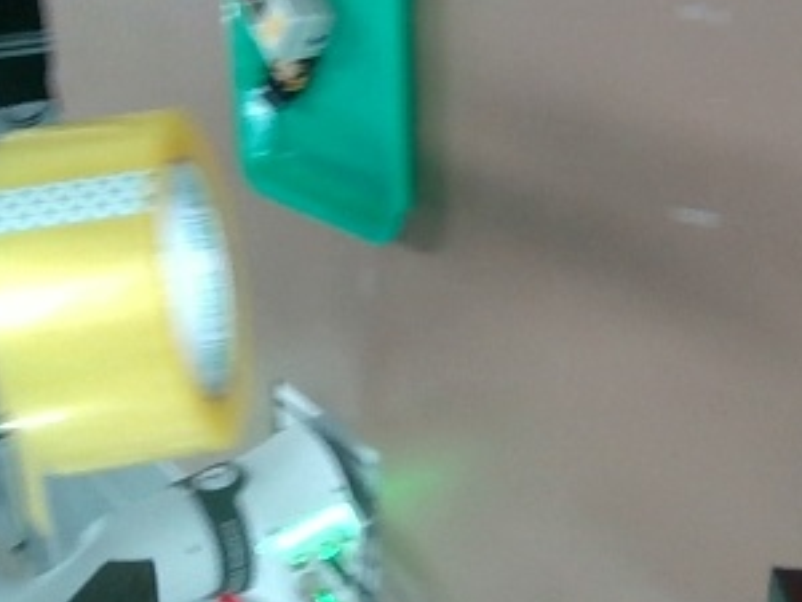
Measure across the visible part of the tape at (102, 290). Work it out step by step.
True size ~ 12.6 cm
Edge pixels: (54, 126), (157, 461)
Apparent size = sqrt((157 - 54)**2 + (461 - 126)**2) = 350 px
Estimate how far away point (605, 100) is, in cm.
69.3
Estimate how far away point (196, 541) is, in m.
0.96
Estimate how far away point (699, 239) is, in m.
0.66
